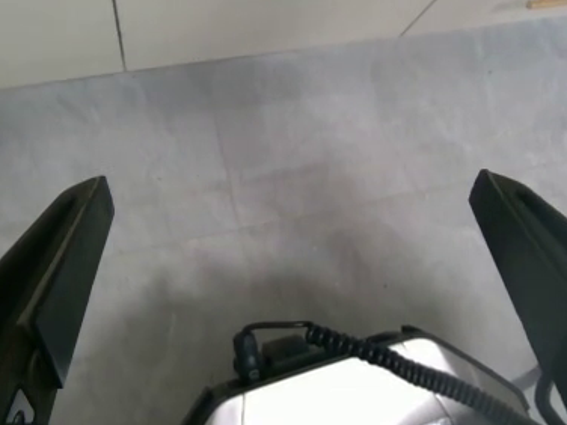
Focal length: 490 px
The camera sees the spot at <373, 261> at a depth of 30.5 in.
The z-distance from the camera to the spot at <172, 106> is 28.7 in.
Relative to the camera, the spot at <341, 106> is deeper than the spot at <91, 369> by 5.9 in.
